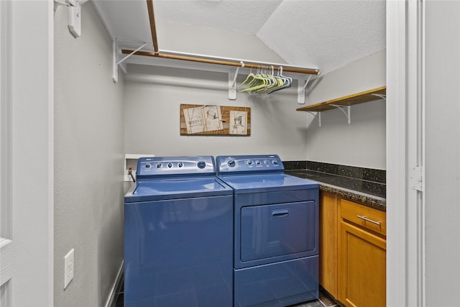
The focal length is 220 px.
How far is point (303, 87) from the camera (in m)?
2.627
